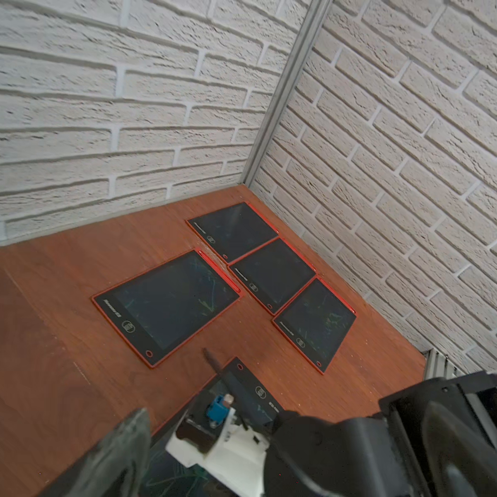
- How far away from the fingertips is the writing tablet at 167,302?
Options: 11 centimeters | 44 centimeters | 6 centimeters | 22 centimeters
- 44 centimeters
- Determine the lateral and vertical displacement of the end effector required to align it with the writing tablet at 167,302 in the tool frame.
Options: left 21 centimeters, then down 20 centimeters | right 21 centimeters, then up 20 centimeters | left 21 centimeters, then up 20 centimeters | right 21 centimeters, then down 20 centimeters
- left 21 centimeters, then down 20 centimeters
